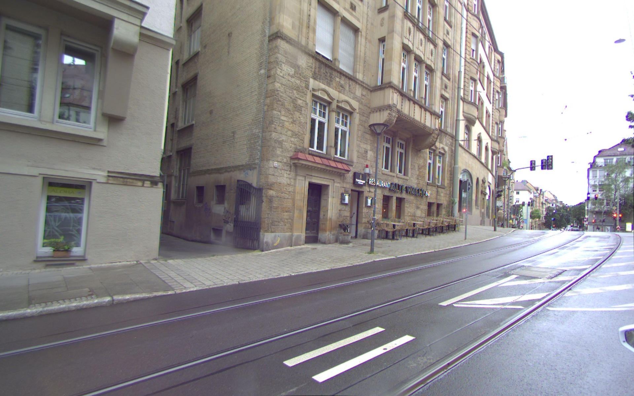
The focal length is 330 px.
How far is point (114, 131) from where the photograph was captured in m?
7.81

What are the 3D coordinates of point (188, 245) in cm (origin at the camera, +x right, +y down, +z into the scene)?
(-496, 163, 1232)

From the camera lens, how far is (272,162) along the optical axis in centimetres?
1088

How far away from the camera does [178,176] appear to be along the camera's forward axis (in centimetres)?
1745

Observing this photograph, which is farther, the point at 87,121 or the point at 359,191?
the point at 359,191

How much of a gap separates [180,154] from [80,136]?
9901 mm

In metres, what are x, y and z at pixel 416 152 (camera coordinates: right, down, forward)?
(5.59, -2.64, 18.66)

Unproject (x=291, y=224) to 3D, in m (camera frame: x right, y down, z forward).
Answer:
(-1.00, 0.81, 11.51)

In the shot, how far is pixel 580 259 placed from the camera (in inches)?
373

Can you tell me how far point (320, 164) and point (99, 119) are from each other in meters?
6.94

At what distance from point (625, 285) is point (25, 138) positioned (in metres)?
12.6

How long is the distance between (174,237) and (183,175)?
10.5 feet

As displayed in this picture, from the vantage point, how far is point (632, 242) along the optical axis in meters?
14.1

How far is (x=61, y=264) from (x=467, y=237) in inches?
625

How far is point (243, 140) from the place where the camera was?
39.1 ft

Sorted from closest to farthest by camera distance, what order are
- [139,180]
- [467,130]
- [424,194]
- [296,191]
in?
[139,180] < [296,191] < [424,194] < [467,130]

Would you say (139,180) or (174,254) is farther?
(174,254)

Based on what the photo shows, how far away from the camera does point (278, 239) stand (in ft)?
36.5

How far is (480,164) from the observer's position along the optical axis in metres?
30.5

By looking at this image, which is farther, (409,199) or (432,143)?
(432,143)

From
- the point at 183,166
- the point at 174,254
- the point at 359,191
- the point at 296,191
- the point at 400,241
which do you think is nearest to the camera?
the point at 174,254

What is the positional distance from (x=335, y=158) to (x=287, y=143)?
266cm

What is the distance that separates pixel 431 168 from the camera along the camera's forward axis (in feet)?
67.7
